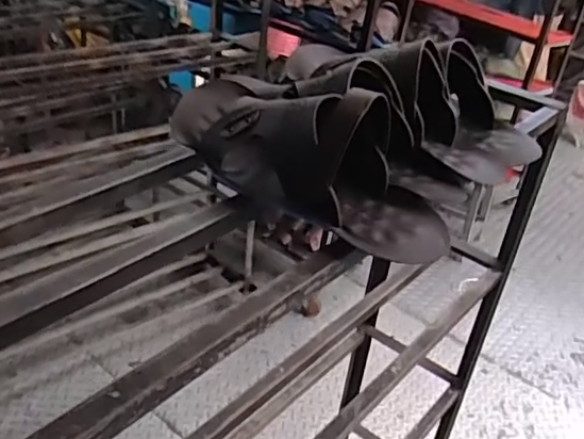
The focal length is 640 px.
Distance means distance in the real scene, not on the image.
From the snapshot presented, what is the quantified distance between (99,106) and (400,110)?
1672 millimetres

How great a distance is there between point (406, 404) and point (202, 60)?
120.7cm

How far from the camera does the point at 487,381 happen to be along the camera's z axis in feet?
6.923

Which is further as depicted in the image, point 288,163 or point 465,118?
point 465,118

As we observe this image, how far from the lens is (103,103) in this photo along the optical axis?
83.99 inches

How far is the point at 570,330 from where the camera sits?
2.457 m

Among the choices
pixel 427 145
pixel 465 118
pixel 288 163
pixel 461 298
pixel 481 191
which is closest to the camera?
pixel 288 163

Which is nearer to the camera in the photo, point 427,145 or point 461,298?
point 427,145

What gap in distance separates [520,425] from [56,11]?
1.910 metres

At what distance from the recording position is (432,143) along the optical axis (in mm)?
683

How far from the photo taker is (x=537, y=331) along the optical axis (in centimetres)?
239.1

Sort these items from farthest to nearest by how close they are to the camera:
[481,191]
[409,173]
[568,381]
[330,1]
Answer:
[481,191] → [568,381] → [330,1] → [409,173]

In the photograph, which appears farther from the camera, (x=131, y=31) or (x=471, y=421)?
(x=131, y=31)

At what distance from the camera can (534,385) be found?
2155mm

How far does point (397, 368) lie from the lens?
2.632 feet

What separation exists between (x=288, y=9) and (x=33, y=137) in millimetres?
975

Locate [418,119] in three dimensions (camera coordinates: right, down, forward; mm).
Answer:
(125, -98, 634)

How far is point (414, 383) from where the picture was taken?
1984mm

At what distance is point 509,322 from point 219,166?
6.734 feet

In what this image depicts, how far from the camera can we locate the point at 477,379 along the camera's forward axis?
210.1cm

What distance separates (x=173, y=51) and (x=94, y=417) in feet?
5.224

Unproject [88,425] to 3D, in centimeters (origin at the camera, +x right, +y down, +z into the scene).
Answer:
(-10.9, 11.0, 34.2)

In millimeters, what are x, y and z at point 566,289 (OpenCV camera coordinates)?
(1152, 293, 2687)
